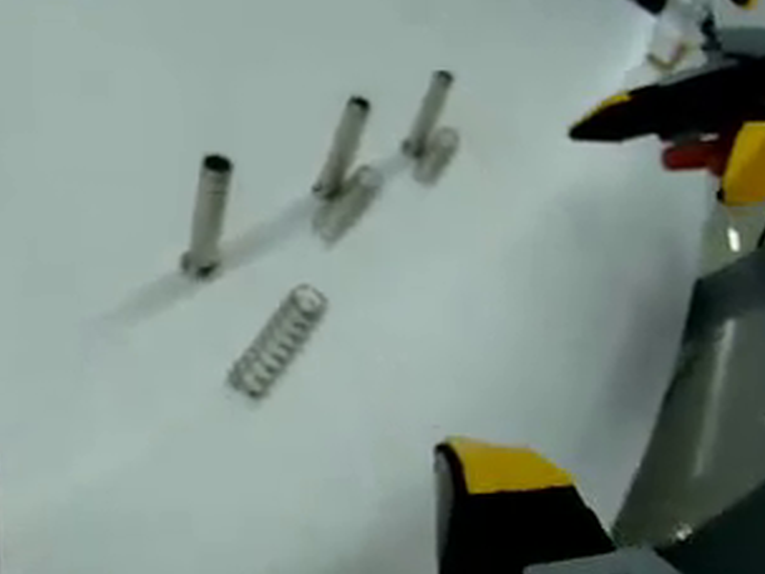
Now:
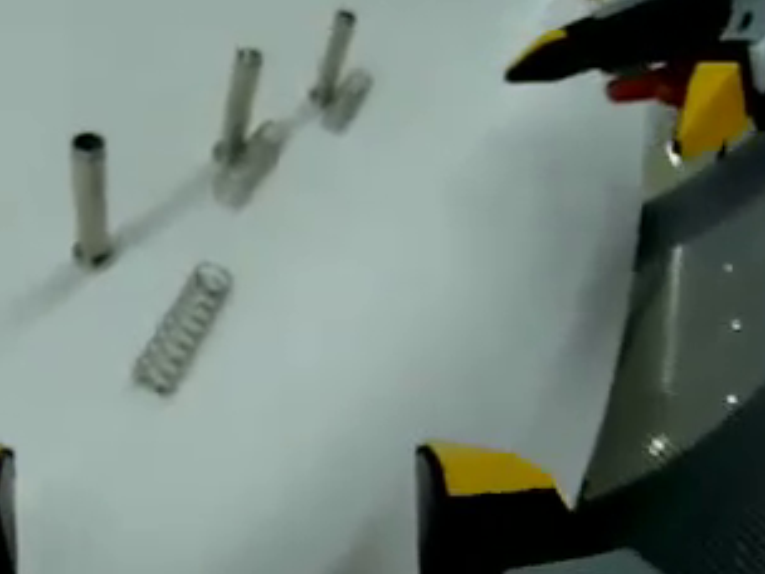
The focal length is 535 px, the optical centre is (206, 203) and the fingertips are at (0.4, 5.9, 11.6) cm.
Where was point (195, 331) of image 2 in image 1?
[289, 345]
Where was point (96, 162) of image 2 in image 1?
[222, 182]
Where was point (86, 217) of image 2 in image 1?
[202, 231]
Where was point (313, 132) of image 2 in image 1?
[404, 180]
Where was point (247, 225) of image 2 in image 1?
[340, 257]
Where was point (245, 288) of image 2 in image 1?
[335, 312]
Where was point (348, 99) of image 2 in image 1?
[439, 153]
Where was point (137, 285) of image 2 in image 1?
[237, 299]
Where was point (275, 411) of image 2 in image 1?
[352, 426]
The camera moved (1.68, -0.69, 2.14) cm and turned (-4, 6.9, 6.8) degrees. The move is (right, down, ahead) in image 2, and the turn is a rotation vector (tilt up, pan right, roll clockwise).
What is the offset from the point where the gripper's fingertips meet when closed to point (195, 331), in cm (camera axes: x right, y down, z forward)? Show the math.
Match in image 1: (289, 345)
Lens distortion: too large to triangulate
Depth: about 19.0 cm
Right of the camera = (x - centre x) * depth / focal length = (195 - 206) * 19.0 / 535 = -0.4 cm
Down from the camera = (y - centre y) * depth / focal length = (331 - 203) * 19.0 / 535 = 4.5 cm
Offset = (right, down, depth) - fingertips = (-0.4, 4.5, 19.0) - (0.4, 5.9, 11.6) = (-0.8, -1.4, 7.4) cm
Between the fingers? no
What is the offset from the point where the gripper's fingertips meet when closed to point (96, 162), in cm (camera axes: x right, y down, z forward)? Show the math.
Match in image 1: (222, 182)
Lens distortion: small
With the camera's turn undone = (222, 182) rotated by (4, -6.9, -6.8) degrees = (153, 146)
Disparity in x = 153 - 96 = 57 px
Pixels from centre = 153 - 206 = -53 px
Depth = (focal length * move right - pixels from centre * move ahead) / disparity = (535 * 1.68 - (-53) * 2.14) / 57 = (898.8 - (-113.42)) / 57 = 1012.22 / 57 = 17.8 cm
Right of the camera = (x - centre x) * depth / focal length = (96 - 206) * 17.8 / 535 = -3.7 cm
Down from the camera = (y - centre y) * depth / focal length = (162 - 203) * 17.8 / 535 = -1.4 cm
Offset = (right, down, depth) - fingertips = (-3.7, -1.4, 17.8) - (0.4, 5.9, 11.6) = (-4.1, -7.3, 6.2) cm
Between the fingers? no
